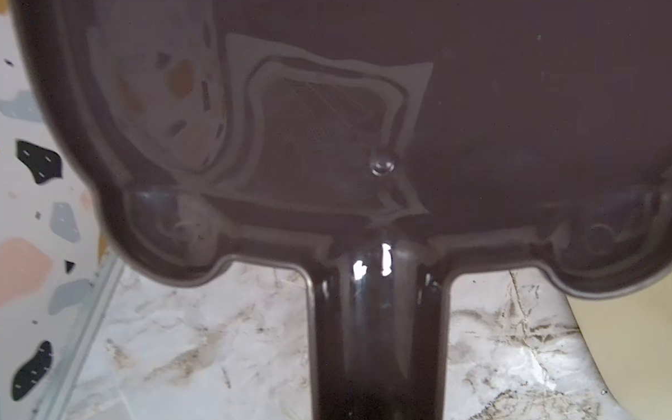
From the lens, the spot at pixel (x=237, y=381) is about 29.8 centimeters away.
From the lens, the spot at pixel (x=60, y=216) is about 38.9 centimeters away.
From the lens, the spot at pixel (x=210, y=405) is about 29.3 centimeters away.
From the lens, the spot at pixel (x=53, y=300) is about 38.4 centimeters away.
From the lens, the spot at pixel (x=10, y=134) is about 34.8 centimeters away.
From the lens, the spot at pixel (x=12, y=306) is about 34.9 centimeters away.
